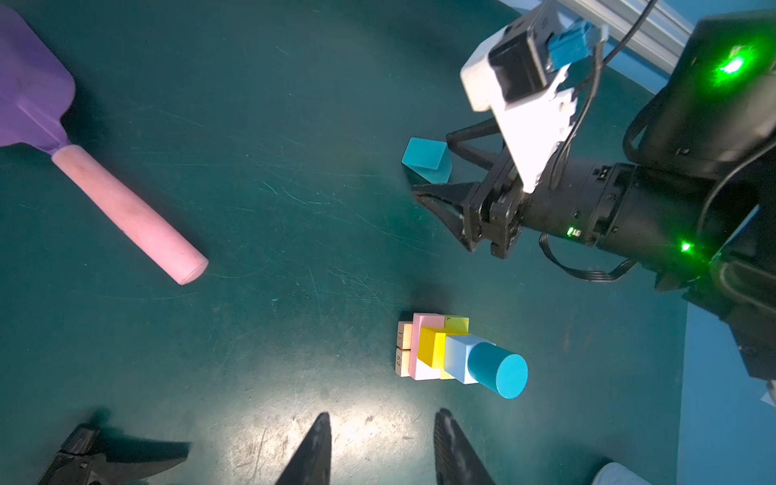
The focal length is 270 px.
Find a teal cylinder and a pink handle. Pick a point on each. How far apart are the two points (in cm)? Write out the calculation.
Teal cylinder: pixel (497, 367), depth ≈ 19.2 cm
Pink handle: pixel (149, 231), depth ≈ 18.8 cm
Difference in the image plane ≈ 25.8 cm
Depth difference = 19.2 − 18.8 = 0.4 cm
Distance = √(difference in the image plane² + depth difference²) = √(25.8² + 0.4²) = 25.8 cm
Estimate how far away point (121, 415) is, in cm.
20.5
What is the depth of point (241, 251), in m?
0.233
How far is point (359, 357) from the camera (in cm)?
27.5
